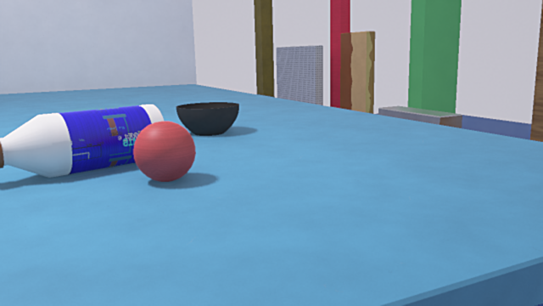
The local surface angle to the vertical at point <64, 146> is 5°.
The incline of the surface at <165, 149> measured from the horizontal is 75°.
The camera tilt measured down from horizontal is 12°.
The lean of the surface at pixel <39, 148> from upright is 6°.
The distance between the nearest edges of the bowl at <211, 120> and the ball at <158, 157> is 195 mm.
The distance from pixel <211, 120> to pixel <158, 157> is 255 mm.
